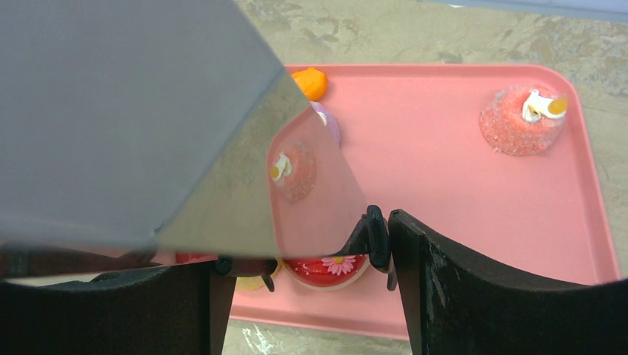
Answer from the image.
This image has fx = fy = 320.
Q: Give me the range from the camera to the spot at pixel (356,281). (in m) Round it. Digits only.
A: 0.23
Q: Does the camera see the spot at pixel (424,336) at a greater distance than the spot at pixel (283,51)?
A: no
Q: Note to self: check how much farther the spot at pixel (342,331) is from the camera than the spot at pixel (214,266). (in m) Round it. Digits only.
A: 0.11
Q: What's the range from the camera to the spot at pixel (607,175)? (in m) Round it. Digits only.
A: 0.24
Q: What's the distance between the spot at pixel (342,331) and the spot at pixel (607,175)? (in m) Round it. Digits only.
A: 0.23
Q: How far from the spot at pixel (424,336) is the spot at pixel (356,281)? (in m) Round it. Digits only.
A: 0.13
Q: Report the depth value at the spot at pixel (533,233). (in m) Round it. Digits only.
A: 0.23
